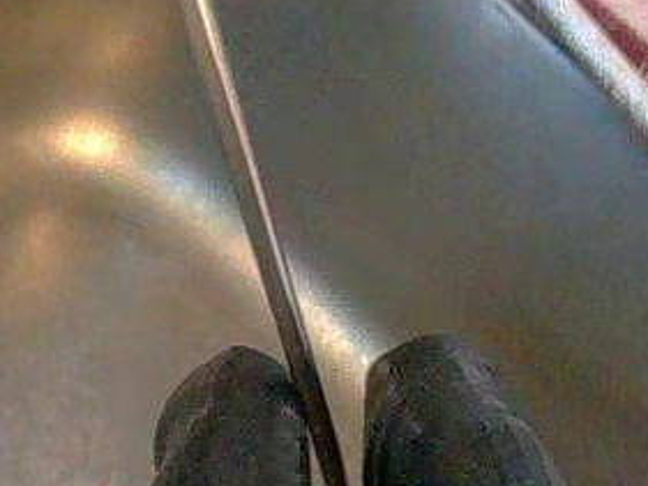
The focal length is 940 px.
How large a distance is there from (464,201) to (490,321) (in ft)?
0.134

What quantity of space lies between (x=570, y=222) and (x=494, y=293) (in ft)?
0.114

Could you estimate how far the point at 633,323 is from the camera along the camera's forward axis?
0.923ft

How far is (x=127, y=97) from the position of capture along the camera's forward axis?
1.063ft

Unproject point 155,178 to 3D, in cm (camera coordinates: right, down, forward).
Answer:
(-6.1, -2.3, 33.6)

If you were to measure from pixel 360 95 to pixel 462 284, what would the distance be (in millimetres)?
69

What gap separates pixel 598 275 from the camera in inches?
11.10

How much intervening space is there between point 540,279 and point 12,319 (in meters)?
0.167

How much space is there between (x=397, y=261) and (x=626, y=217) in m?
0.076

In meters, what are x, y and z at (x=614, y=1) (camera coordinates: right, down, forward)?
(0.090, -0.075, 0.302)

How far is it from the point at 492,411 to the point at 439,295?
23.2 centimetres

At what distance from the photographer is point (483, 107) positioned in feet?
0.934

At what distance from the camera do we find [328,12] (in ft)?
0.980

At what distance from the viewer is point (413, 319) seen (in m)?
0.319

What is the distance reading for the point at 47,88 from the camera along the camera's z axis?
1.025 feet

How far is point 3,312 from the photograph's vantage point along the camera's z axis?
0.952ft

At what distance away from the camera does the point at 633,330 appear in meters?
0.282

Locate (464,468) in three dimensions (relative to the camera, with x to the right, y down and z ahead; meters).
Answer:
(0.011, 0.018, 0.072)
